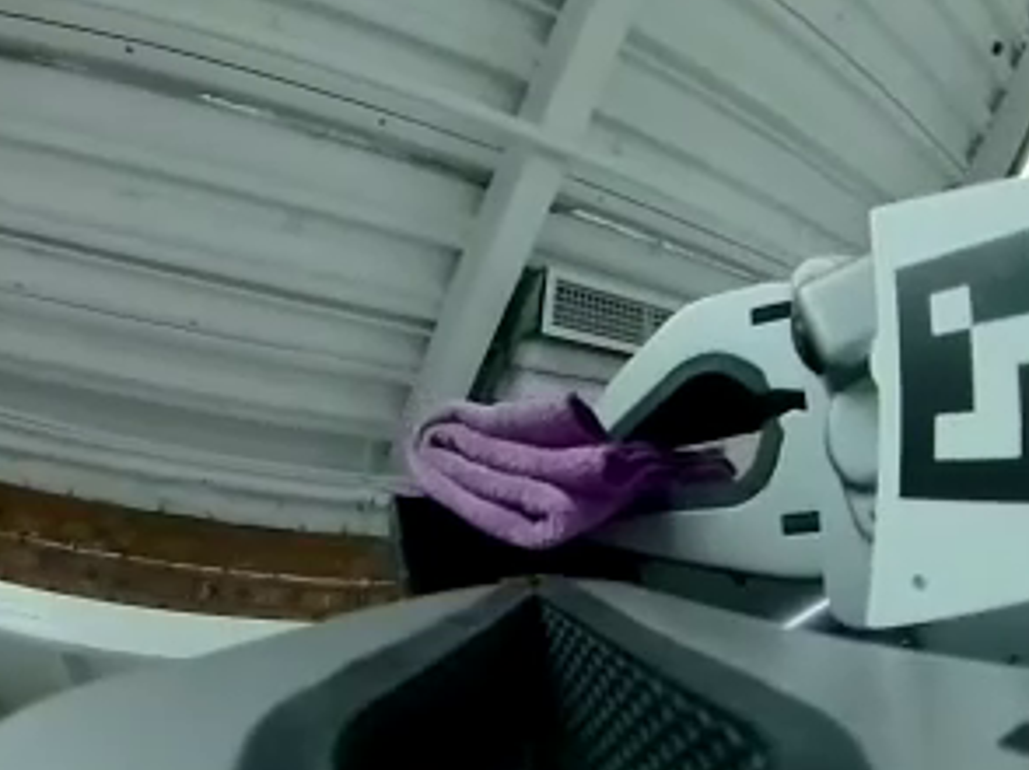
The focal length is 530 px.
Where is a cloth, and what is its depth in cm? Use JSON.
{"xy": [516, 467], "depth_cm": 16.7}
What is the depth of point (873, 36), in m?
1.423
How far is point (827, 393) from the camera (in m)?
0.138
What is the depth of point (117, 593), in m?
0.937
